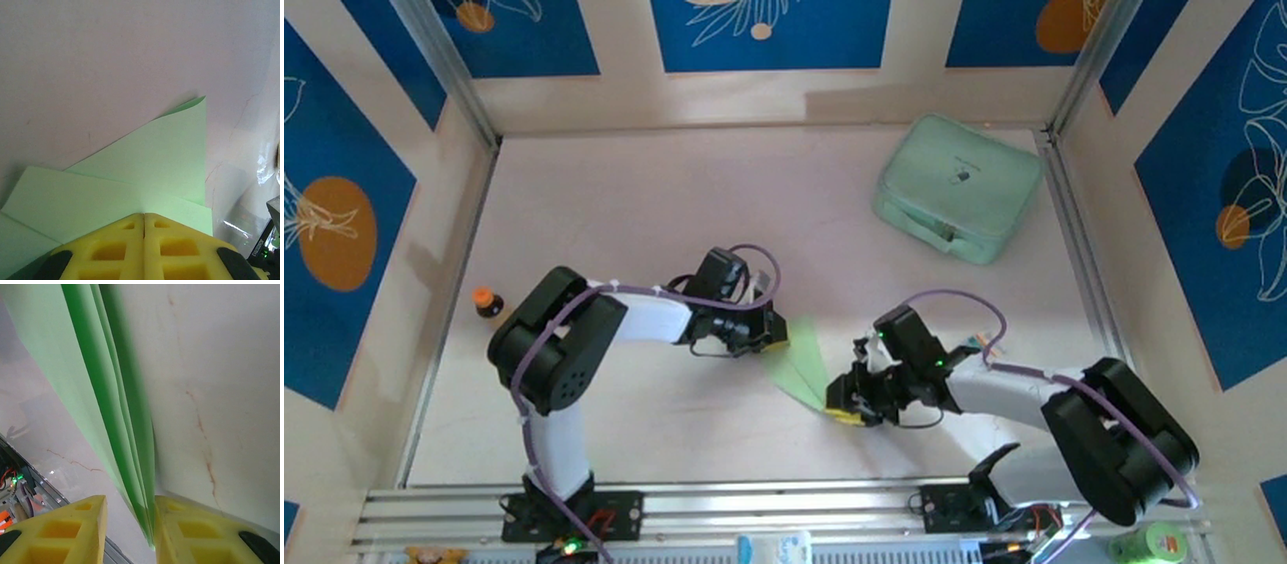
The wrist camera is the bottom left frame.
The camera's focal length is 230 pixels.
Input: Straight-line distance, the spot at pixel <200, 389> to the upright folded layers at pixel <110, 401>? Answer in centimetres. Answer in a sentence.
Output: The upright folded layers at pixel <110, 401> lie at a distance from the spot at pixel <200, 389> of about 3.5 centimetres.
Input: Depth of the upright folded layers at pixel <110, 401> from the viewer? Answer in centimetres. Answer in a sentence.
Output: The camera's distance to the upright folded layers at pixel <110, 401> comes out to 8.5 centimetres.
Input: Which one's nearer, the spot at pixel <0, 432> or the spot at pixel <174, 390>? Answer in a sentence.
Output: Between the spot at pixel <0, 432> and the spot at pixel <174, 390>, the one more in the foreground is the spot at pixel <174, 390>.
Input: The spot at pixel <239, 550> vs the spot at pixel <37, 360>: is the first one farther from the camera? (Y/N)
Output: N
Input: how far past the spot at pixel <200, 389> is the spot at pixel <154, 433>, depth-wise
Answer in centimetres. Answer in a sentence.
Output: Along the optical axis, the spot at pixel <154, 433> is offset behind the spot at pixel <200, 389> by 2.2 centimetres.
